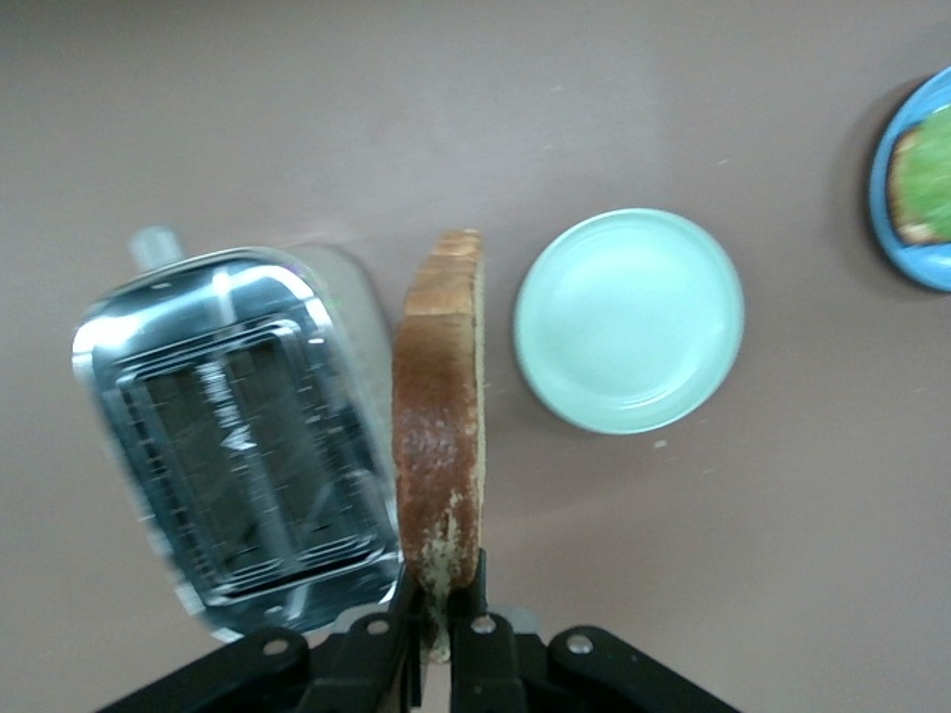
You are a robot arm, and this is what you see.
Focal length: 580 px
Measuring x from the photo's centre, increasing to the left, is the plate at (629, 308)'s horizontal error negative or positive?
Negative.
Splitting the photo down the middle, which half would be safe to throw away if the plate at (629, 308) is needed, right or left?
Left.
